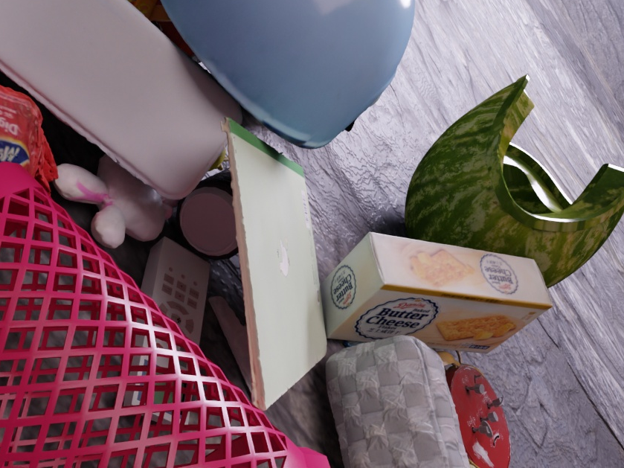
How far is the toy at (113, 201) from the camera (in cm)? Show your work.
Edge pixels: (57, 166), (157, 238)
Physical span ≈ 9.5 cm
Apparent span = √((157 - 57)² + (238 - 166)²) = 123 px
Focal length ≈ 680 px
Distance = focal length × physical span / apparent span = 680 × 9.5 / 123 = 52.5 cm
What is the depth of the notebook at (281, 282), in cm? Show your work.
Edge pixels: (235, 121), (266, 410)
Physical span ≈ 22.7 cm
Apparent span = √((266 - 235)² + (410 - 121)²) = 291 px
Distance = focal length × physical span / apparent span = 680 × 22.7 / 291 = 53.0 cm
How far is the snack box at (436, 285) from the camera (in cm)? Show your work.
Edge pixels: (323, 282), (552, 306)
Physical span ≈ 22.6 cm
Apparent span = √((552 - 323)² + (306 - 282)²) = 230 px
Distance = focal length × physical span / apparent span = 680 × 22.6 / 230 = 66.8 cm
